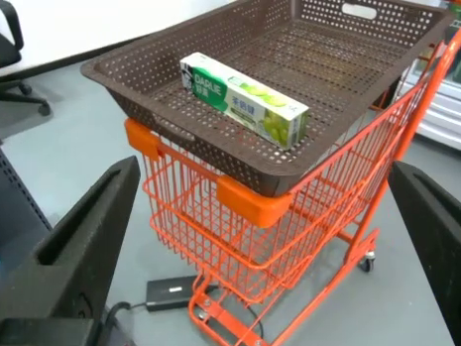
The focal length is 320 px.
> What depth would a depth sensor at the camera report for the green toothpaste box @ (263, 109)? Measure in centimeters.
42.1
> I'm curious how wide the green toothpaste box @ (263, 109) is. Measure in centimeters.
6.2
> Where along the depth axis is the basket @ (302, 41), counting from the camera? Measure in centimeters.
65.9
